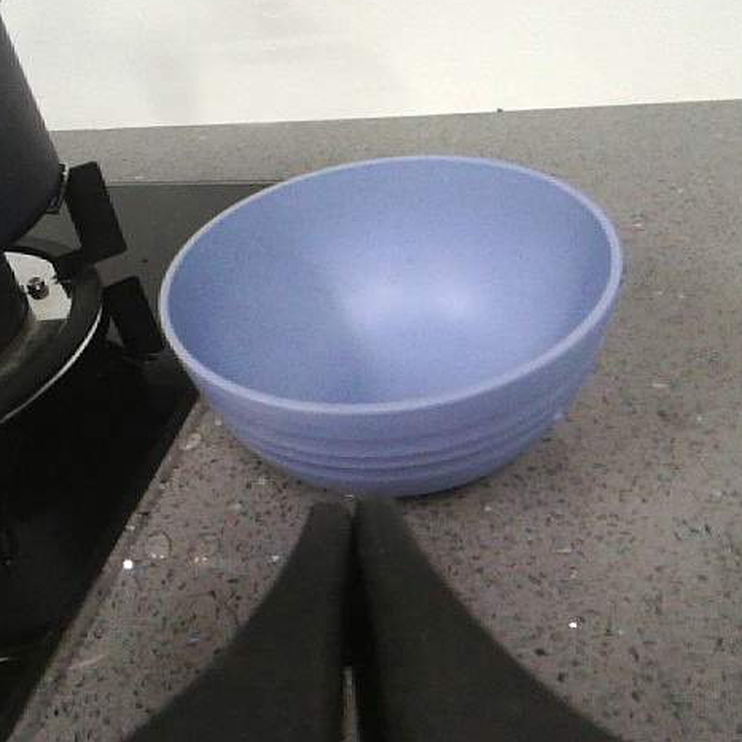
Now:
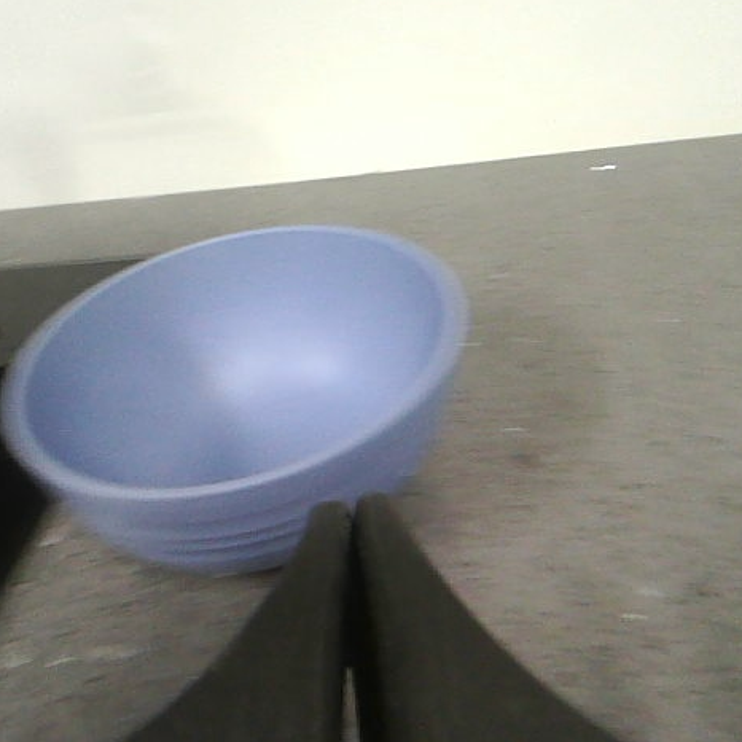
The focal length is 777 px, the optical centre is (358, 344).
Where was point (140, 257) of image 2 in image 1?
[267, 180]
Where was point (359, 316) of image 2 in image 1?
[503, 254]
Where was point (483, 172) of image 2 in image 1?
[620, 117]
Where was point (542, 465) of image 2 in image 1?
[690, 425]
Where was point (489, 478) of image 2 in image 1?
[632, 432]
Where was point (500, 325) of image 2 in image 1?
[642, 277]
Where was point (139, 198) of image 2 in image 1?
[258, 122]
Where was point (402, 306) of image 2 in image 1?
[552, 247]
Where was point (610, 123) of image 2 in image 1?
out of view
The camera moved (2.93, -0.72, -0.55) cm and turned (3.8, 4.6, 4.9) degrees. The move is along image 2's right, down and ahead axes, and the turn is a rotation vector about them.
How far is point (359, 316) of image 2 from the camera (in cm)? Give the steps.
Match in image 1: (503, 254)
Lens distortion: small
With the camera's turn undone = (503, 254) rotated by (-3.8, -4.6, -4.9) degrees = (433, 297)
Disparity in x = 433 − 359 = 74 px
Pixels from centre = 433 − 358 = 75 px
Depth = (focal length × move right − pixels from centre × move ahead) / disparity = (777 × 2.93 − 75 × (-0.55)) / 74 = (2276.61 − (-41.25)) / 74 = 2317.86 / 74 = 31.3 cm
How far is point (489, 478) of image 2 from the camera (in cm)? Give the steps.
Match in image 1: (632, 432)
Lens distortion: small
With the camera's turn undone = (632, 432) rotated by (-3.8, -4.6, -4.9) degrees = (574, 461)
Disparity in x = 574 − 489 = 85 px
Pixels from centre = 574 − 358 = 216 px
Depth = (focal length × move right − pixels from centre × move ahead) / disparity = (777 × 2.93 − 216 × (-0.55)) / 85 = (2276.61 − (-118.8)) / 85 = 2395.41 / 85 = 28.2 cm
